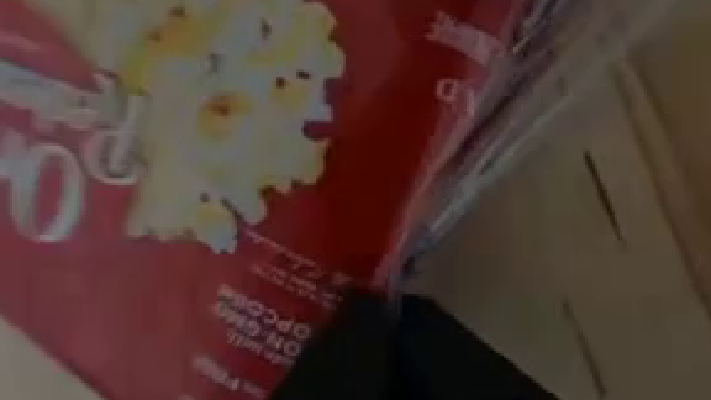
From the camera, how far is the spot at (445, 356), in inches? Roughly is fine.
3
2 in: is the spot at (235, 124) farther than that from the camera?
Yep.
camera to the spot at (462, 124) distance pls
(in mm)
106
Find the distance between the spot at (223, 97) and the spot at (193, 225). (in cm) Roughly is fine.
2
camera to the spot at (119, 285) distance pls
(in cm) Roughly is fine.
13
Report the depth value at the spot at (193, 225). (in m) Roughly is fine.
0.12
